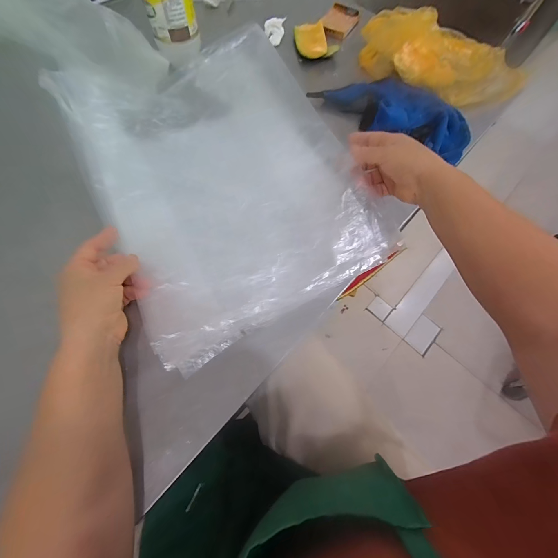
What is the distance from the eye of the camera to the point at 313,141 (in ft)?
1.334

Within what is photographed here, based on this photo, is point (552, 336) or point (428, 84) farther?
point (428, 84)

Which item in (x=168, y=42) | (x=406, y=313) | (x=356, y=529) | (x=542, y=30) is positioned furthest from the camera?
(x=542, y=30)

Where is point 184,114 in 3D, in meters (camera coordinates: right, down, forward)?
(-0.160, -0.279, 0.445)

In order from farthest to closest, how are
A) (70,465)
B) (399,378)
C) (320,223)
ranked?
(399,378)
(320,223)
(70,465)

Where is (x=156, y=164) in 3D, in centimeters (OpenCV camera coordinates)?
(-19.2, -18.0, 41.0)

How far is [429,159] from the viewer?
12.22 inches

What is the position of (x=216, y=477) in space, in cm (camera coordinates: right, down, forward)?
(-9.1, 29.0, 38.2)

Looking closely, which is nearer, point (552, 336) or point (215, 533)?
point (552, 336)

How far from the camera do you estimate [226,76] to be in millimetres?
451

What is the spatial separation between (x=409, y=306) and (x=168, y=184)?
3.833 ft

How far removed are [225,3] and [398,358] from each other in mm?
1305

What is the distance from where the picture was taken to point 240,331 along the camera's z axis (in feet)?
1.010

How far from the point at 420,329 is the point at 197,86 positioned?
1.223 metres

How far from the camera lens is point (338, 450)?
339 mm

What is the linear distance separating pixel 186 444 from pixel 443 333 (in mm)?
1225

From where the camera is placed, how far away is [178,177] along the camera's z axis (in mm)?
403

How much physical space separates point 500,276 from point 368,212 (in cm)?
16.6

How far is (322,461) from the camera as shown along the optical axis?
0.346 metres

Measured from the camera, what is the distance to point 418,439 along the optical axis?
981mm

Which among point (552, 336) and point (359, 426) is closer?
point (552, 336)

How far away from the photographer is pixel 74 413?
0.733ft

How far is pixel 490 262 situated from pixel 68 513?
42.8 centimetres
